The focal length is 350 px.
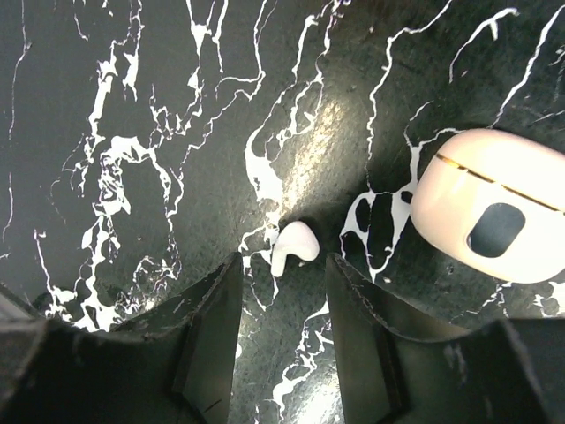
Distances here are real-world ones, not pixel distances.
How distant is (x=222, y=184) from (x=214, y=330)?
0.088 meters

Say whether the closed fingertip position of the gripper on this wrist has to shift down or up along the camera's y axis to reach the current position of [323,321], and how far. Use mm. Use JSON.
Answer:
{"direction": "down", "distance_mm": 32}

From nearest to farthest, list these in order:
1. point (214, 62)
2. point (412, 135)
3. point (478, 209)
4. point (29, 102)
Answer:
1. point (478, 209)
2. point (412, 135)
3. point (214, 62)
4. point (29, 102)

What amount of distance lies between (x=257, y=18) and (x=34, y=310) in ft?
0.829

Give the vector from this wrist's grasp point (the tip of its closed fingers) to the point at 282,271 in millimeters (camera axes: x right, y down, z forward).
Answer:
(0, 7, 17)

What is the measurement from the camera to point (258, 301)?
0.583 ft

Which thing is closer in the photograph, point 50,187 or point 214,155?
point 214,155

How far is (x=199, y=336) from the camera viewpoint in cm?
7.8

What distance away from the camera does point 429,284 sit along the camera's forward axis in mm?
145

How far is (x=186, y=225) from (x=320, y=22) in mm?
114

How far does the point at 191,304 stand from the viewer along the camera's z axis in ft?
0.298

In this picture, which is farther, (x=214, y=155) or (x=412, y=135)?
(x=214, y=155)

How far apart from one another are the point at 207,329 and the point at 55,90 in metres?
0.181

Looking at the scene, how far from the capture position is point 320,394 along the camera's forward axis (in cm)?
17.8

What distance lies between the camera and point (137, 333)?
0.224 ft

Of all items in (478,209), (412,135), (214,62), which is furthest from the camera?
(214,62)

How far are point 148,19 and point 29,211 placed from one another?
0.151m

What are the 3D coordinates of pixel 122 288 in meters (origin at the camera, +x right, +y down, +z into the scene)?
(-0.100, 0.045, 0.211)

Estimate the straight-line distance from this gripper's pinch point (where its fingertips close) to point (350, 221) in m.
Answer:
0.034

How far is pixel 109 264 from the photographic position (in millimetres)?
210

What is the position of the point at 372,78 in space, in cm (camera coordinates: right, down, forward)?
(3.3, -5.3, 13.3)

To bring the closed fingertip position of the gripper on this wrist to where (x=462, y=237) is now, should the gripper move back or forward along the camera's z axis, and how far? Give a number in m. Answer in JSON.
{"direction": "back", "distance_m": 0.035}

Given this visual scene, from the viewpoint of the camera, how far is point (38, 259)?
0.766ft

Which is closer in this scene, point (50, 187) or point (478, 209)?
point (478, 209)

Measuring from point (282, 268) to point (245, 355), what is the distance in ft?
0.200

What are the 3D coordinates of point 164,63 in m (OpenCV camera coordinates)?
(-0.058, -0.073, 0.163)

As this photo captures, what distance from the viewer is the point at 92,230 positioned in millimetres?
208
